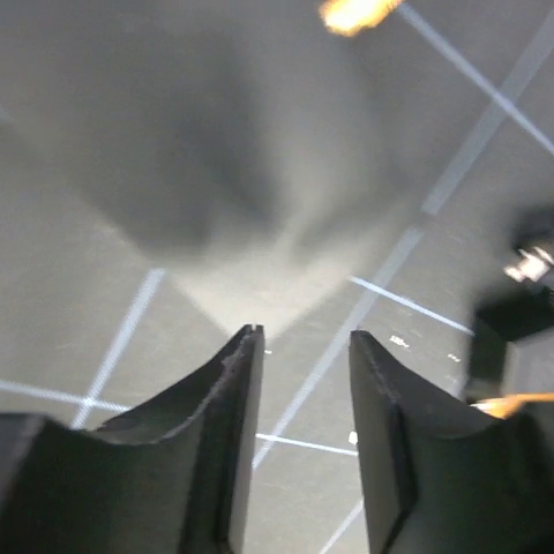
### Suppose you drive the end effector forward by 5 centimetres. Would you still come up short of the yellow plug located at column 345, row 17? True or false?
true

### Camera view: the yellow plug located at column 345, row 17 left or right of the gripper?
right

